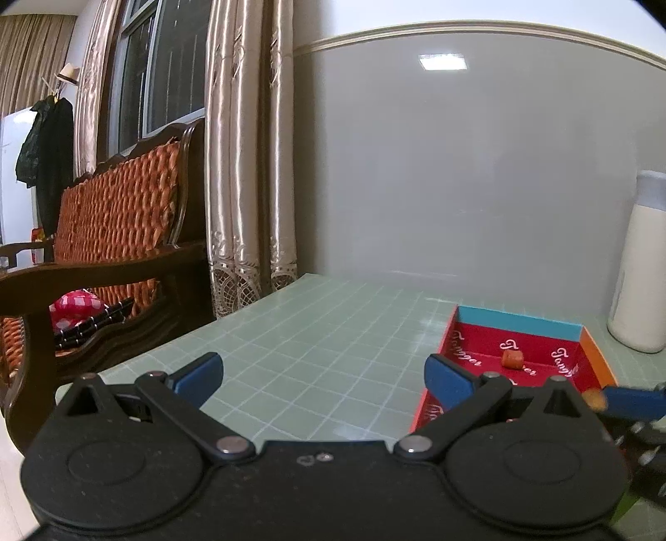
Next: depth of pixel (358, 77) minus depth of the green table at (312, 333). [cm]

14.8 cm

What's the range from the camera to the red box at (516, 323), in cm?

30.3 cm

So how far away from us is pixel (541, 261) in this picture, in cm?

46.5 cm

Estimate how far from the lens pixel (249, 40) is. [cm]

49.8 cm

Depth reading at pixel (255, 232), in cm?

61.9 cm

Find out if pixel (253, 326) is farther than 60 cm from the camera
Reply YES or NO.

NO

depth of pixel (280, 116)
[cm]

56.6 cm

Check whether the distance from the camera to pixel (307, 204) is below 150 cm. Reply YES or NO.

YES

